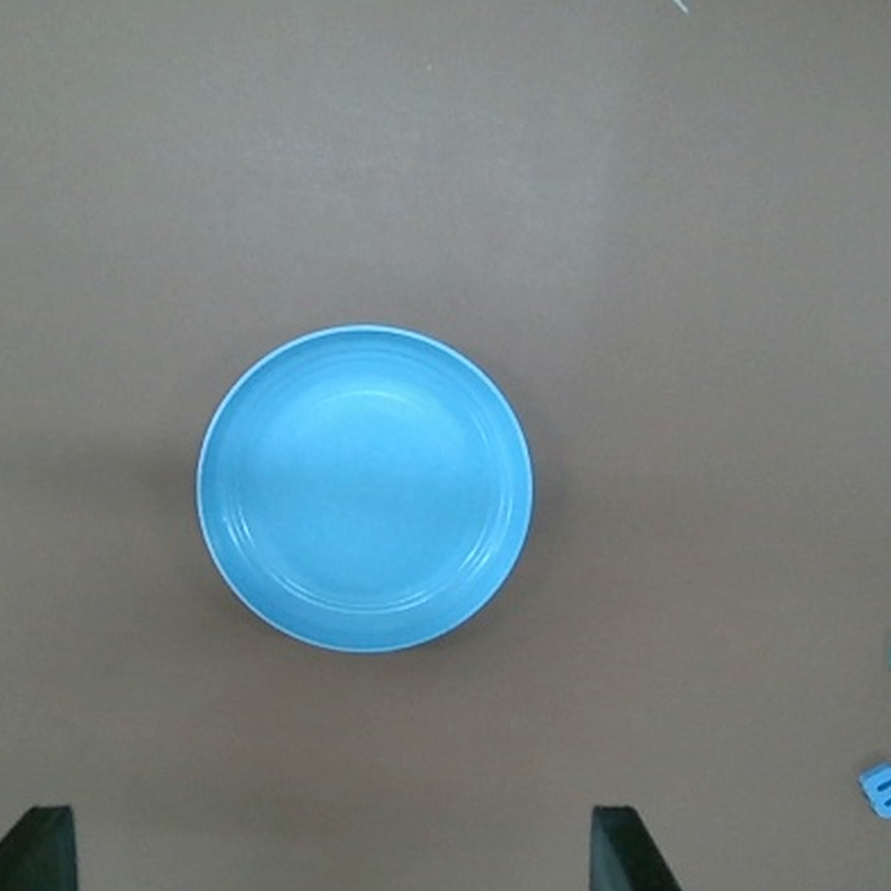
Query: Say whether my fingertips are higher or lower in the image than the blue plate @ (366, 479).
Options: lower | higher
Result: lower
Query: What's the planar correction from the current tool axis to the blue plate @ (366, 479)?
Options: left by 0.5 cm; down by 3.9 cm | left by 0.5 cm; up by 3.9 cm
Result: left by 0.5 cm; up by 3.9 cm
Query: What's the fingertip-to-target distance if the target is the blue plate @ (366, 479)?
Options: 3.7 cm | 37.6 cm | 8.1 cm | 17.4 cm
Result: 37.6 cm
